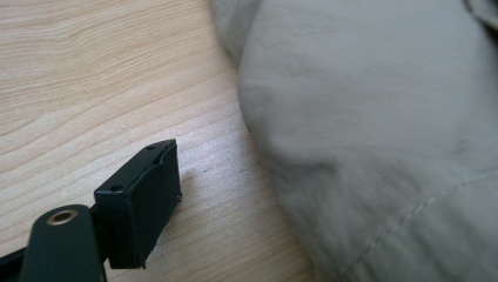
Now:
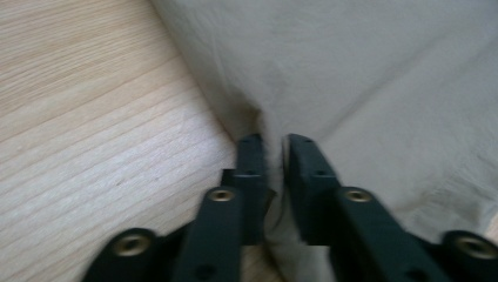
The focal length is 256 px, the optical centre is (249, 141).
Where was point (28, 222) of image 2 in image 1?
hidden
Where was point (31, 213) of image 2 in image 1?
hidden
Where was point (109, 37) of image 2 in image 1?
[206, 30]
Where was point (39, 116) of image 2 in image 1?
[141, 100]
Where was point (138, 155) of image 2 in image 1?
[225, 145]
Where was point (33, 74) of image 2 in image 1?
[139, 62]
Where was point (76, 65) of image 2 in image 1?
[175, 55]
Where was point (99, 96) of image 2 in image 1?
[193, 85]
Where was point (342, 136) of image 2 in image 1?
[451, 150]
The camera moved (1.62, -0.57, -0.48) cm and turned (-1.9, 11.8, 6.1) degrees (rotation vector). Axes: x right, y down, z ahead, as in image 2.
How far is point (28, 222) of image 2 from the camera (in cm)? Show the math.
In image 1: hidden, so can't triangulate
Depth ≈ 9.6 cm
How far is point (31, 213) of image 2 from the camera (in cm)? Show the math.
In image 1: hidden, so can't triangulate
Depth ≈ 9.7 cm
